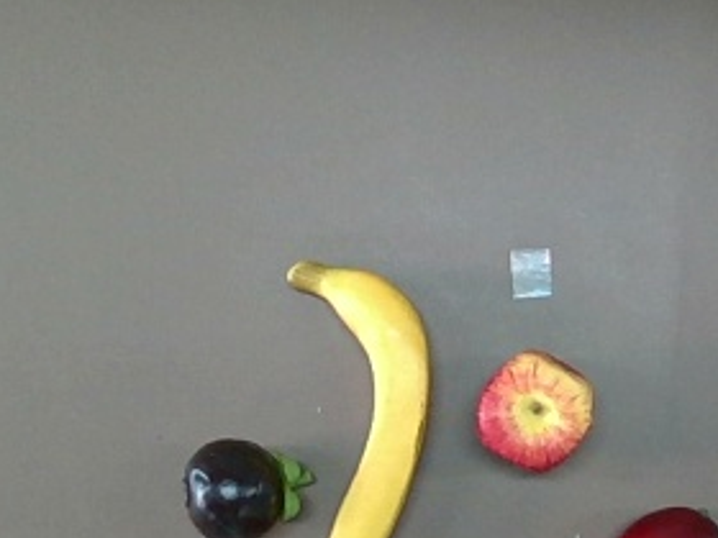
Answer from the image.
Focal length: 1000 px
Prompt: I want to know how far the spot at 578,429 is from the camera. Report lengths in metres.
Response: Somewhere near 0.548 m.

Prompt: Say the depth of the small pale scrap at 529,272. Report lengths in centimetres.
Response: Approximately 61.9 cm.

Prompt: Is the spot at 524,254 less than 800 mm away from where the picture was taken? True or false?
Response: true

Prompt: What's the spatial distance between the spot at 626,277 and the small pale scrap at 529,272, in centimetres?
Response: Approximately 6.1 cm.

